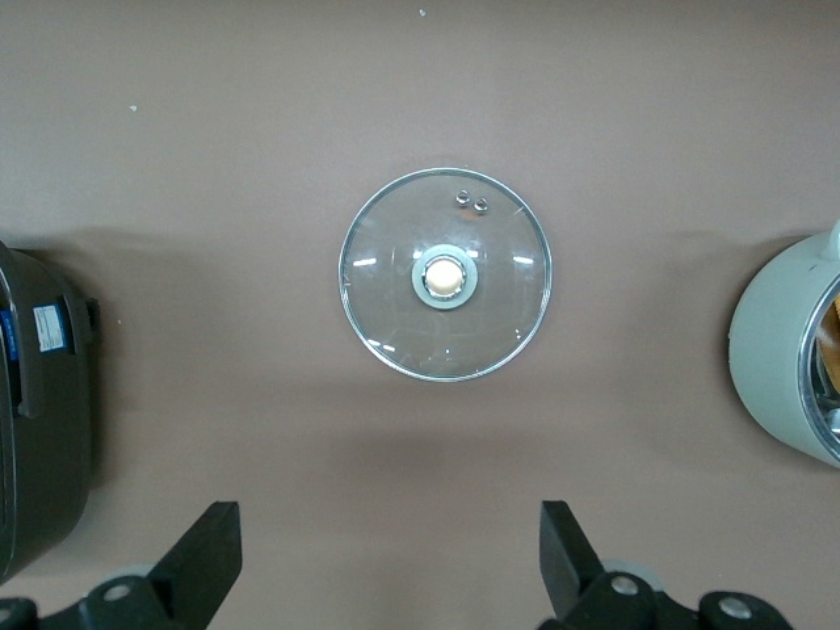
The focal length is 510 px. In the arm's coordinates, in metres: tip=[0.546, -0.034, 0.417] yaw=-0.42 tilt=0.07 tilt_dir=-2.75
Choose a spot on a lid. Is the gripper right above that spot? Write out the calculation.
Lid: pixel (444, 263)
Spot straight below the gripper: (432, 324)
Offset right in the image ≈ 0.015 m
Offset up in the image ≈ 0.070 m
Image right, in the arm's axes = (cos(yaw), sin(yaw)) = (cos(-0.42), sin(-0.42)) = (0.913, -0.408)
Image up, in the arm's axes = (-sin(yaw), cos(yaw)) = (0.408, 0.913)
Move = offset right · image right + offset up · image up = 0.015 · (0.913, -0.408) + 0.070 · (0.408, 0.913) = (0.042, 0.058) m
Goal = tip + move = (0.546, -0.034) + (0.042, 0.058) = (0.588, 0.024) m
Distance to move = √(0.042² + 0.058²) = 0.072 m
Lined up (within 0.02 m)? 0.072 ≥ 0.02, so no
